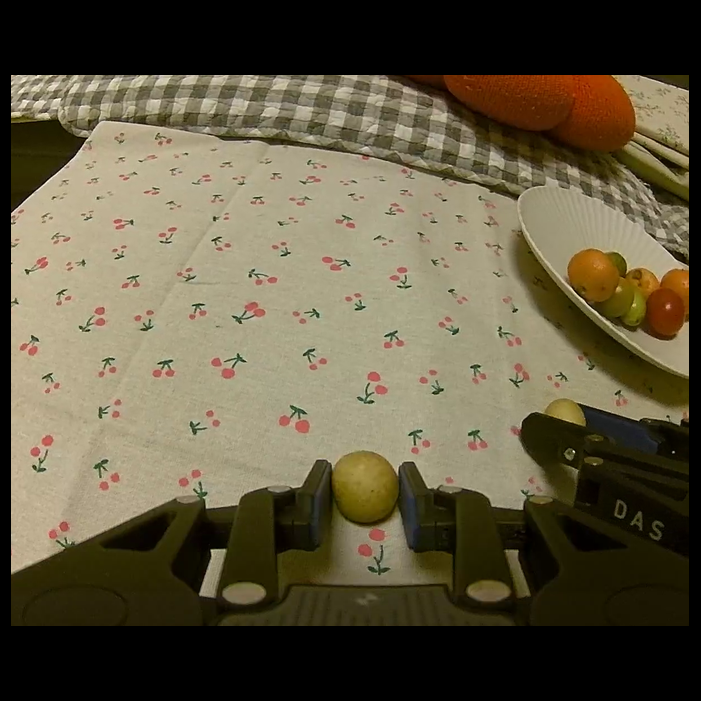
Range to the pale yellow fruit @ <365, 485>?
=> ~13.9 cm
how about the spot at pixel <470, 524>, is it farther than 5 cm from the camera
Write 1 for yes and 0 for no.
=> 1
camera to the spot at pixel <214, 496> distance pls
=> ~14.9 cm
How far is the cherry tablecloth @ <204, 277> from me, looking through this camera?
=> ~22.2 cm
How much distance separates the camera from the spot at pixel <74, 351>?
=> ~17.6 cm
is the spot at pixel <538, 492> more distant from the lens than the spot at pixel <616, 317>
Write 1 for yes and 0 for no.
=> 0
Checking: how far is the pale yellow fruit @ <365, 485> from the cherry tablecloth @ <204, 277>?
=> ~15.0 cm
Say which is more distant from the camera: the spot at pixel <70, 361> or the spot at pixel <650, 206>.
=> The spot at pixel <650, 206>
